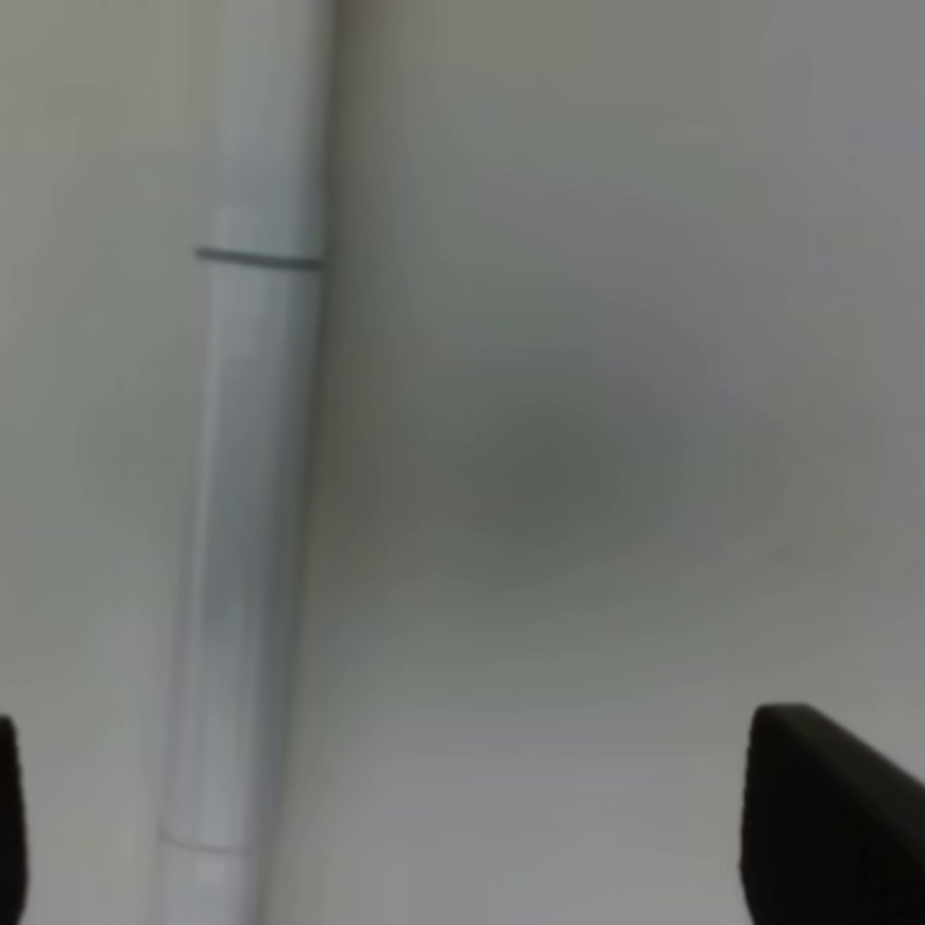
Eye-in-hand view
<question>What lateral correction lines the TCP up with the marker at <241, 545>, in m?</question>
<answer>0.018 metres left</answer>
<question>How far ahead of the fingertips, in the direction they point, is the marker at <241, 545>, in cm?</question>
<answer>Approximately 4.3 centimetres</answer>
